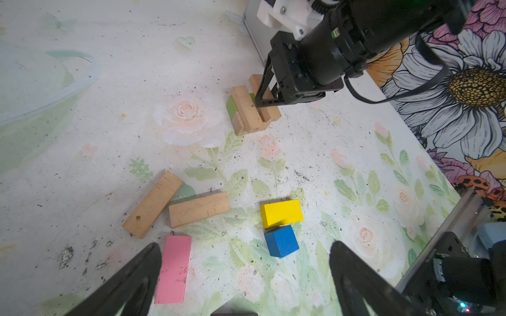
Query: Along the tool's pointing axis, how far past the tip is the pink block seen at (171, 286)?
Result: That'd be 4.8 centimetres.
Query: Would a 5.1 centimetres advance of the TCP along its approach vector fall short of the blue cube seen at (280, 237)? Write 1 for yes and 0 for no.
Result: 1
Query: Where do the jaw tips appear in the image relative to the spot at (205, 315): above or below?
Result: The jaw tips appear above the spot at (205, 315) in the image.
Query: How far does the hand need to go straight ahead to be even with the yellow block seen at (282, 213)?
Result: 13.2 centimetres.
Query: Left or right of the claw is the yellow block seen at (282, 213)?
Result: I'm going with right.
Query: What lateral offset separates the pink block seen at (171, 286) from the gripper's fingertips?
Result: 7.8 centimetres to the left.
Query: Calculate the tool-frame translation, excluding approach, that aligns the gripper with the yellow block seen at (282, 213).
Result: It's 5.4 centimetres to the right and 10.3 centimetres down.
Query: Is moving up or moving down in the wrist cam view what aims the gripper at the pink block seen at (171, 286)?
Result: Move down in the image.
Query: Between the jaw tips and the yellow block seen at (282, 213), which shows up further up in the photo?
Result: In the photo, the yellow block seen at (282, 213) appears further up.
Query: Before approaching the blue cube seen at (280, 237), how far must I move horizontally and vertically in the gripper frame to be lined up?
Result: The in-plane displacement from the gripper axis to the blue cube seen at (280, 237) amounts to 4.5 centimetres to the right and 10.8 centimetres down.
